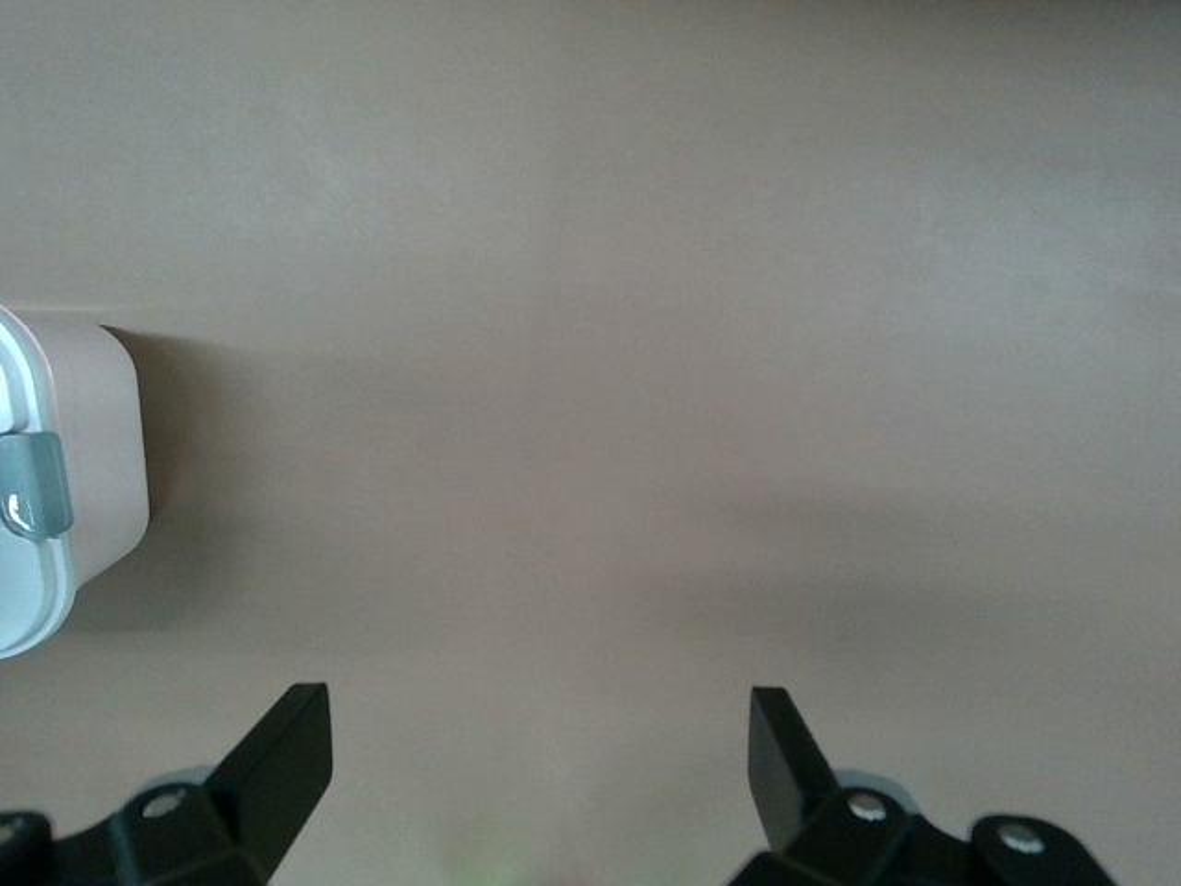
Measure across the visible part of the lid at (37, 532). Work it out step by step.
Actual span: about 18.9 cm
Opposite edges: (37, 346), (37, 643)
Span in pixels = 643 - 346 = 297 px
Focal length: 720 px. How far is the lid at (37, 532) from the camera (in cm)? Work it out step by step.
Depth = focal length * actual span / span in pixels = 720 * 18.9 / 297 = 45.8 cm
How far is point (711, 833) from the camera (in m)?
0.66
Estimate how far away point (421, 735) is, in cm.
63.8
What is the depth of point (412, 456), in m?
0.59
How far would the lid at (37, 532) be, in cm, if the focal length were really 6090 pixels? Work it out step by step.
Depth = focal length * actual span / span in pixels = 6090 * 18.9 / 297 = 387.5 cm
